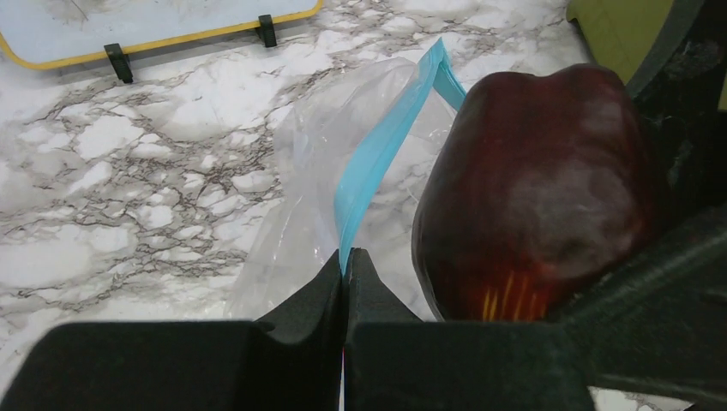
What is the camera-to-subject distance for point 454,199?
0.100m

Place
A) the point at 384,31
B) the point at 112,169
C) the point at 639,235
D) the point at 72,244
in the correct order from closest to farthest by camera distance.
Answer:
the point at 639,235
the point at 72,244
the point at 112,169
the point at 384,31

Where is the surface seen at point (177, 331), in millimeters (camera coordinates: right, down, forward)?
(-17, 11, 33)

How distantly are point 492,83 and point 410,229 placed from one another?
277 mm

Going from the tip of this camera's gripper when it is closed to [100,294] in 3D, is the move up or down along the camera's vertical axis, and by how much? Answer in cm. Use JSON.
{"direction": "down", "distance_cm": 5.4}

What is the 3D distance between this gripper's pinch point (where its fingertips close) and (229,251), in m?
0.228

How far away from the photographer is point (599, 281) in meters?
0.081

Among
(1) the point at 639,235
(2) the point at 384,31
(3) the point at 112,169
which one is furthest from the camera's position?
(2) the point at 384,31

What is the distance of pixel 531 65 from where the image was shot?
0.472 meters

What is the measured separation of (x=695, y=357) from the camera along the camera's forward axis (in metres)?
0.073

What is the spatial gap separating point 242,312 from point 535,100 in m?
0.303

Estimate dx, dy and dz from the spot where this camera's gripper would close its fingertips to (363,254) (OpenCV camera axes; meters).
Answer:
(0.006, -0.002, -0.014)

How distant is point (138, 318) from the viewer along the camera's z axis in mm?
314

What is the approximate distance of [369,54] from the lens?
0.434 metres

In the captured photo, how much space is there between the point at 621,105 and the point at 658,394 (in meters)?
0.067

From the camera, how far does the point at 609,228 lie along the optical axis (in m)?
0.084

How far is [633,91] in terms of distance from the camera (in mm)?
135

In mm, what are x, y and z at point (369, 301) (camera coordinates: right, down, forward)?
(1, 22, 90)

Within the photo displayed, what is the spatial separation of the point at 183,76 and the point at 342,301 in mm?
384

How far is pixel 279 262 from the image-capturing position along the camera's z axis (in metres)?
0.348

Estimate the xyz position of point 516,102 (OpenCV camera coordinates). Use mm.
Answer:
(41, -30, 102)

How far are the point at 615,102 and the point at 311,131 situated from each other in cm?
32.2

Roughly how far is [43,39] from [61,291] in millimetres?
224

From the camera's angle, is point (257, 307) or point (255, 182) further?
point (255, 182)

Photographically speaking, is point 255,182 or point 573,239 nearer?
point 573,239

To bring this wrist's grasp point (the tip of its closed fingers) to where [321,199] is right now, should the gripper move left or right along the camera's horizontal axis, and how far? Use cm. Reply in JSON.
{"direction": "left", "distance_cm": 3.7}

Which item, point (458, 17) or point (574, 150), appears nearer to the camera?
point (574, 150)
